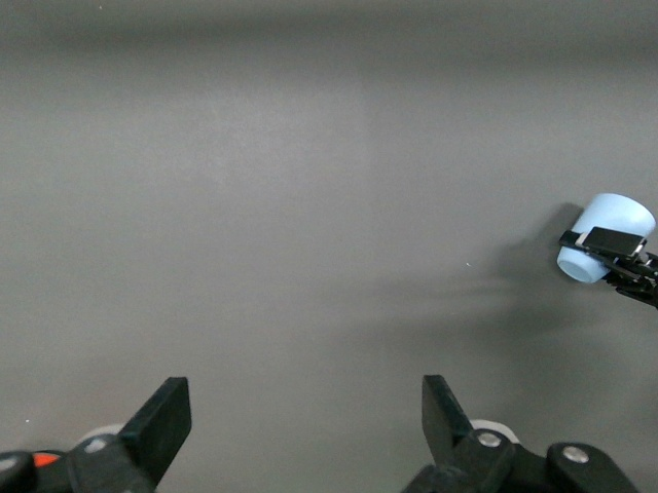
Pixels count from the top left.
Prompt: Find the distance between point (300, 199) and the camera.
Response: 57.6 centimetres.

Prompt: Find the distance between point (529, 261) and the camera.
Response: 59.1 centimetres.

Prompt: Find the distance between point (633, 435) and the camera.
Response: 63.5 centimetres.

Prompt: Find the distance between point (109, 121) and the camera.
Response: 55.7 centimetres.

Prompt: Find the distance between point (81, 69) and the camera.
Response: 54.7 centimetres.

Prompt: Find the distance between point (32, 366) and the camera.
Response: 61.0 centimetres.

